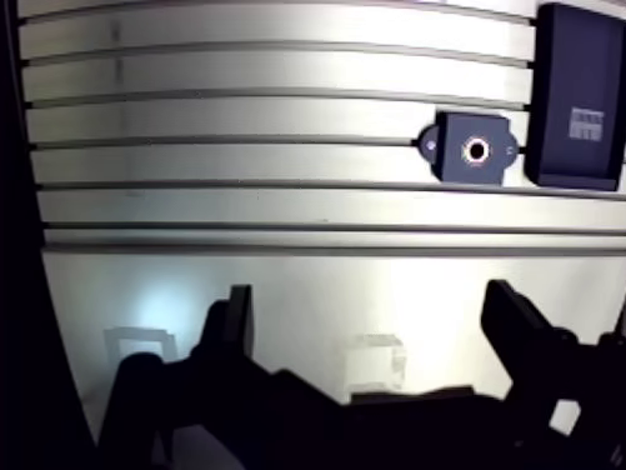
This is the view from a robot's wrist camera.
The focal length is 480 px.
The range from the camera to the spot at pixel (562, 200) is 0.542 meters.
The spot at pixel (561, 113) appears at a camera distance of 0.493 meters.
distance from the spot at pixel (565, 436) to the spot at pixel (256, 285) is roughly 0.477 meters
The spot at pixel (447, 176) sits 0.498 meters from the camera.
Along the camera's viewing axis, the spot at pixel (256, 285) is 0.552 meters out.
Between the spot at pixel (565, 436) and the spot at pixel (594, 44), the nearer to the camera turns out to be the spot at pixel (565, 436).
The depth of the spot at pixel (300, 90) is 0.486 meters.
